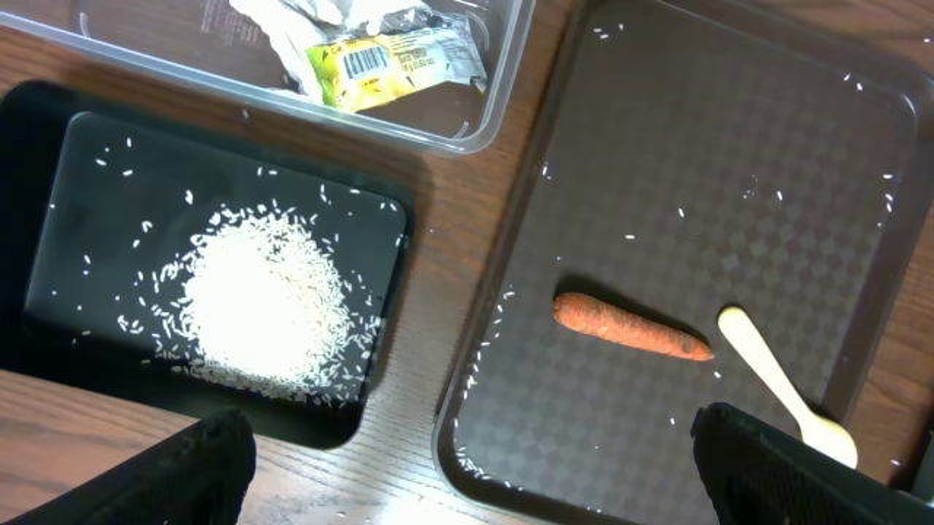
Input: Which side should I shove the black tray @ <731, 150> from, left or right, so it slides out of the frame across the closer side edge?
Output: left
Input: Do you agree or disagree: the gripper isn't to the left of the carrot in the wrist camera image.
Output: disagree
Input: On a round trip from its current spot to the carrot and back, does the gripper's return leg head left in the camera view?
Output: yes
